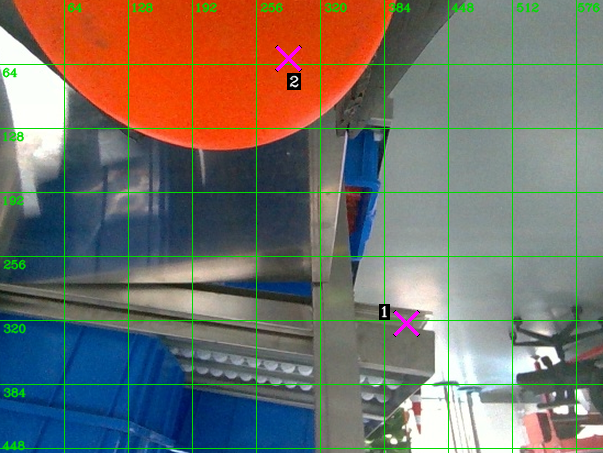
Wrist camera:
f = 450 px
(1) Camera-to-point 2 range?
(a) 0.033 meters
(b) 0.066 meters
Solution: b
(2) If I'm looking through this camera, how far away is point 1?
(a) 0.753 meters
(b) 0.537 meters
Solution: a
